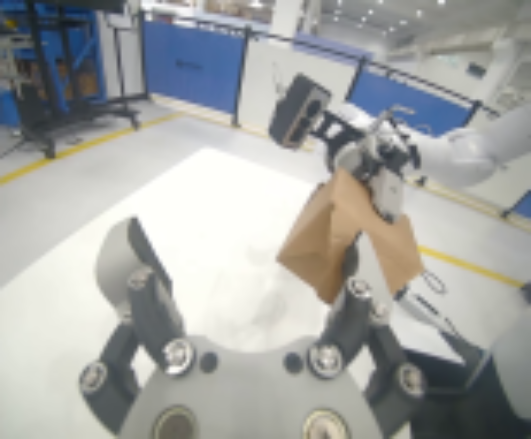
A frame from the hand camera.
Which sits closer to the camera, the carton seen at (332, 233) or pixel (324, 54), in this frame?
carton seen at (332, 233)

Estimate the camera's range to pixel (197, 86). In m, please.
2.84

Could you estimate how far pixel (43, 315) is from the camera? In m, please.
0.23

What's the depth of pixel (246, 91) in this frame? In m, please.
2.73

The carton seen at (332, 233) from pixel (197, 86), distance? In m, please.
3.49

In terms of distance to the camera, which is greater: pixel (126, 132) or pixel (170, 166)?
pixel (126, 132)

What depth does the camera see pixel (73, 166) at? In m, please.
1.48

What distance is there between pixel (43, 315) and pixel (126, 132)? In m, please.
2.44

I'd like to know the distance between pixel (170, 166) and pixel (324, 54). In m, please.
2.51

